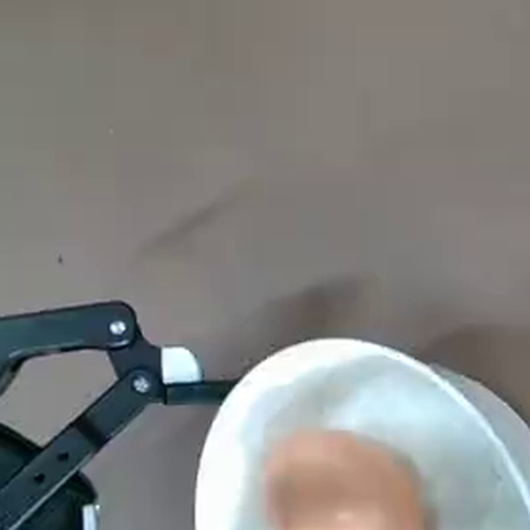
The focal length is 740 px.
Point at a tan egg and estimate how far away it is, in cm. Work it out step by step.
Pixel: (343, 494)
Endpoints: (265, 507), (422, 498)
Size in the image = √((422 - 265)² + (507 - 498)²) = 157 px
True size ≈ 4.7 cm
Depth = focal length · true size / size in the image = 740 · 4.7 / 157 = 22.2 cm
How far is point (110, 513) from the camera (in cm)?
35.5
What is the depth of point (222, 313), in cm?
29.9
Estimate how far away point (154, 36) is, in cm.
31.9
